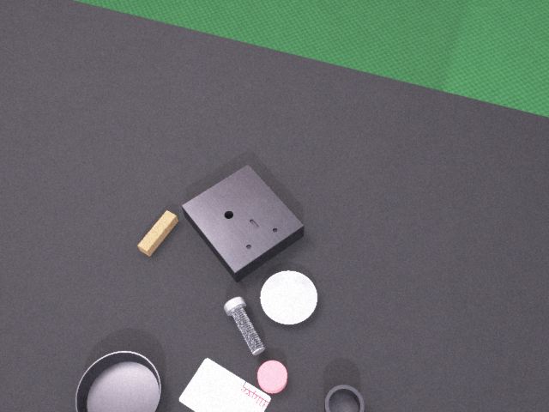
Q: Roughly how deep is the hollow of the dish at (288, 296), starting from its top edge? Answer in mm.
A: 9 mm
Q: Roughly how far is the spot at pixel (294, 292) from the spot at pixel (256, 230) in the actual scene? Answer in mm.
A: 88 mm
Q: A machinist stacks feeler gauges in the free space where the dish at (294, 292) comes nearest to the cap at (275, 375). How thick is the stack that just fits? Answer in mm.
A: 44 mm
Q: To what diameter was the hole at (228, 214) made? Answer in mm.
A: 12 mm
